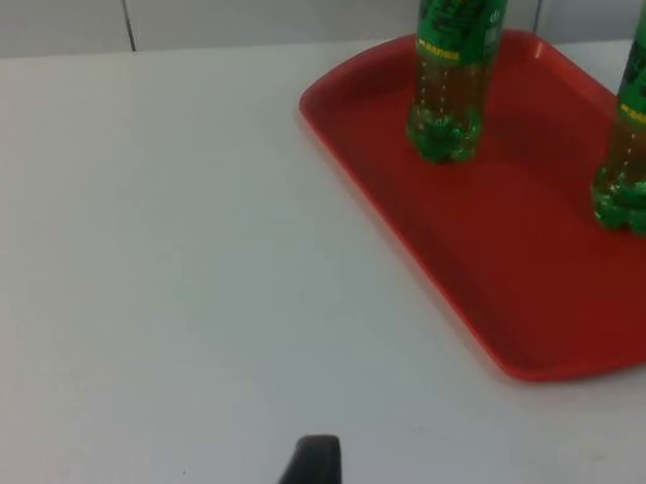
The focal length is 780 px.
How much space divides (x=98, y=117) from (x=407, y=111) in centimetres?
26.6

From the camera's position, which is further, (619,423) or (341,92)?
(341,92)

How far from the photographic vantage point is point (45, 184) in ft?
2.028

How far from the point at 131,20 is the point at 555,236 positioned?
43.1cm

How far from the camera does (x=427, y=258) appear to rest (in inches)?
21.75

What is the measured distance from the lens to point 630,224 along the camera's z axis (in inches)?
22.47

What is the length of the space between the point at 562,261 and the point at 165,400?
0.957ft

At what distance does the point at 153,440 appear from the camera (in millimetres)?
455

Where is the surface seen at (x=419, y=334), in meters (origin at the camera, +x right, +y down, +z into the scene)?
(0.063, 0.061, 0.511)

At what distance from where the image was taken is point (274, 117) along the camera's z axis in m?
0.683

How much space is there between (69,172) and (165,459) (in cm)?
27.9

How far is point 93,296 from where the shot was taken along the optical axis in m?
0.534

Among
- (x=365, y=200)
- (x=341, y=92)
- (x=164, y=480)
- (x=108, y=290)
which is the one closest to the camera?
(x=164, y=480)

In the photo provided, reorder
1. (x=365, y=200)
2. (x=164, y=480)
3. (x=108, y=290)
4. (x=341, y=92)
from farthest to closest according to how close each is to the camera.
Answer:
(x=341, y=92), (x=365, y=200), (x=108, y=290), (x=164, y=480)

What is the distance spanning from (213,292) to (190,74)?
0.898ft

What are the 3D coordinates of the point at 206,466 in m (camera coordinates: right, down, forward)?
(-0.066, 0.128, 0.442)

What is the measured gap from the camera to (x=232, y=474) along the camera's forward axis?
1.441 ft

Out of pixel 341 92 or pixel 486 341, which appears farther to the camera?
pixel 341 92

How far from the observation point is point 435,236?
0.574 meters

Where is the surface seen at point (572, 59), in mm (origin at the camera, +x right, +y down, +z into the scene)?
(237, -173, 747)

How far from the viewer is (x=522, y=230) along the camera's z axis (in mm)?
579

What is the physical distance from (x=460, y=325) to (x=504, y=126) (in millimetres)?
228

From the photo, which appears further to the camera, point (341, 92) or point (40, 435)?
point (341, 92)
